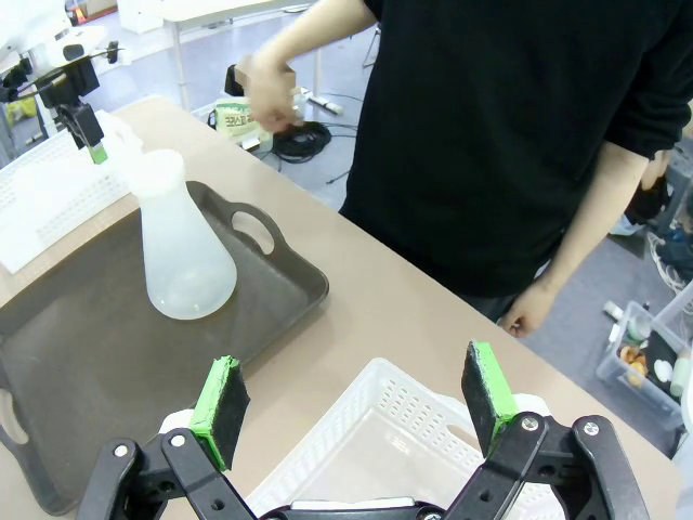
- Which would the camera see as farther away: the flask near (185, 244) or pixel (295, 150)? Answer in a sentence.
- Between the flask near (185, 244) and pixel (295, 150), the greater distance from the camera belongs to pixel (295, 150).
- Which would the camera see as farther away: pixel (287, 140) or pixel (295, 220)? Answer in a sentence.
- Between pixel (287, 140) and pixel (295, 220), the greater distance from the camera belongs to pixel (287, 140).
- Which would the camera see as farther away: pixel (297, 221) or pixel (394, 418)? Answer in a sentence.
- Between pixel (297, 221) and pixel (394, 418), the greater distance from the camera belongs to pixel (297, 221).
- Which would the camera see as farther away: pixel (410, 249) or pixel (433, 484)? Answer in a sentence.
- Between pixel (410, 249) and pixel (433, 484), the greater distance from the camera belongs to pixel (410, 249).
- Taking depth into account, what's the distance between the flask near (185, 244) and pixel (410, 249)? Give it in millimetres. Answer in a sentence.
- The segment joining the flask near (185, 244) and pixel (410, 249) has a length of 318 millimeters.
